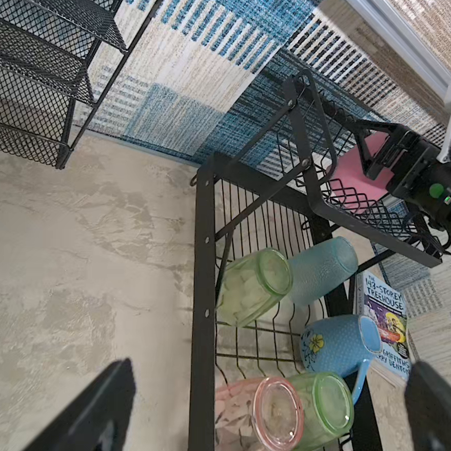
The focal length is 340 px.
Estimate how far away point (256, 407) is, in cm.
34.1
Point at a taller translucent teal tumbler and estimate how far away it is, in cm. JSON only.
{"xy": [325, 265], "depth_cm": 53.8}
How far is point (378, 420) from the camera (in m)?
0.600
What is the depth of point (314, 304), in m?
0.623
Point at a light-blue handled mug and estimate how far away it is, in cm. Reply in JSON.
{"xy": [341, 339], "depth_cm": 49.7}
